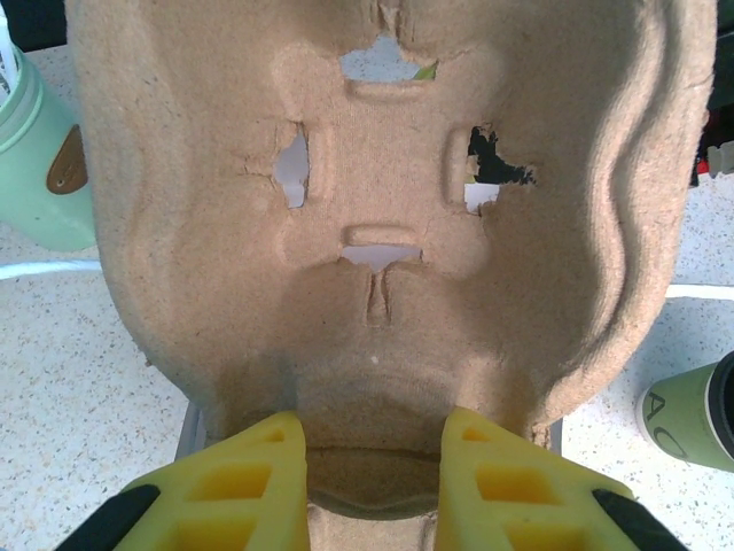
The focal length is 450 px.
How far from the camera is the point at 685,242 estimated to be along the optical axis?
1.426ft

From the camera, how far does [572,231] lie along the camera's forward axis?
8.5 cm

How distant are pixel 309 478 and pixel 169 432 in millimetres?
349

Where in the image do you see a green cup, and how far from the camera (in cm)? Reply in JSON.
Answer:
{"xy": [688, 406], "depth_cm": 30.6}

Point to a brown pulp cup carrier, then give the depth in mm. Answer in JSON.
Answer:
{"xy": [379, 172], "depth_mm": 111}

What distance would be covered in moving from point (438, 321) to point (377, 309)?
0.045 feet

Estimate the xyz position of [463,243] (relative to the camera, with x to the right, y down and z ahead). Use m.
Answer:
(0.024, -0.008, 0.111)

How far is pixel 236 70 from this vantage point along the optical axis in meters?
0.09

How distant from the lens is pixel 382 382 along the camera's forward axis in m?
0.09

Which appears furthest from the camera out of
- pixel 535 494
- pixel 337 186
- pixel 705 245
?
pixel 705 245

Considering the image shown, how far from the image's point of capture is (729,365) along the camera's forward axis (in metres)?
0.28

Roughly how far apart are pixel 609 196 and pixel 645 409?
363 mm

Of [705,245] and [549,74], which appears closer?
[549,74]

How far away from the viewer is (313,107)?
106 mm

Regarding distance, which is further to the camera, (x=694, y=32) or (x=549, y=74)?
(x=549, y=74)

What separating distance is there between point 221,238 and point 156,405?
33.2cm

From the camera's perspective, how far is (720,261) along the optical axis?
0.43 metres

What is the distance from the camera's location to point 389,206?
0.370 ft

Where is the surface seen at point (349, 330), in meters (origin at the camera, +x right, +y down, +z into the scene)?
(-0.004, 0.011, 0.093)
